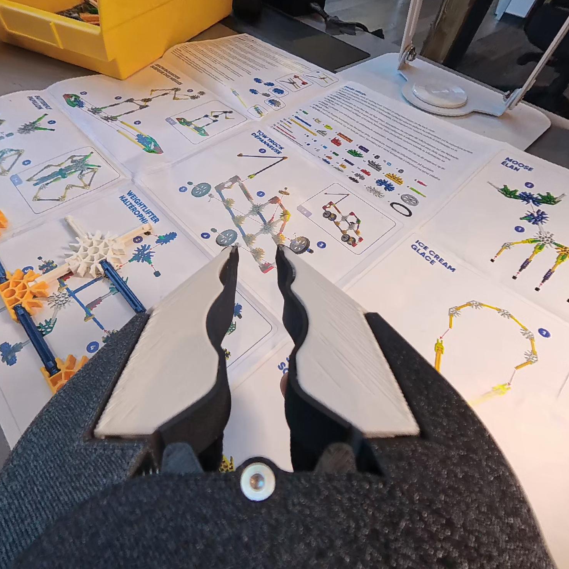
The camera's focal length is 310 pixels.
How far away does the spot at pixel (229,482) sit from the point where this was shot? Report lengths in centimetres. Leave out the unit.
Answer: 5.1
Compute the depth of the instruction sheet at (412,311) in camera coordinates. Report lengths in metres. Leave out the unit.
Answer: 0.212
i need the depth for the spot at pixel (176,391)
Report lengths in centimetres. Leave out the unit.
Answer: 6.9
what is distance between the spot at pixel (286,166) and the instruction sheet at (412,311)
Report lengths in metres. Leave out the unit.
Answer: 0.166
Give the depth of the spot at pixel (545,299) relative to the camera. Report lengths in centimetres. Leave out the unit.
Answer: 22.7
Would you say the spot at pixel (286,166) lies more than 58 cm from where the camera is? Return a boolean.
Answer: false
